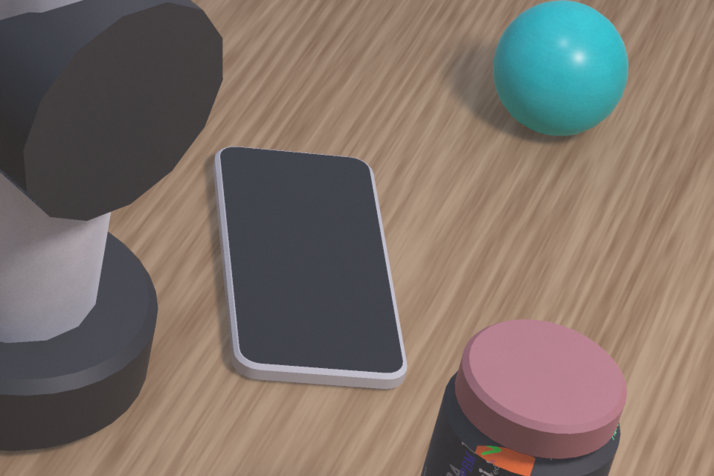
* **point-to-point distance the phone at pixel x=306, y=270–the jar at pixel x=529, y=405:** 22.4 centimeters.
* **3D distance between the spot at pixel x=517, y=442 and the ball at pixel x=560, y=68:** 32.3 centimeters.
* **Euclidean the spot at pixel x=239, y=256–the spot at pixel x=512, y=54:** 17.3 centimeters.
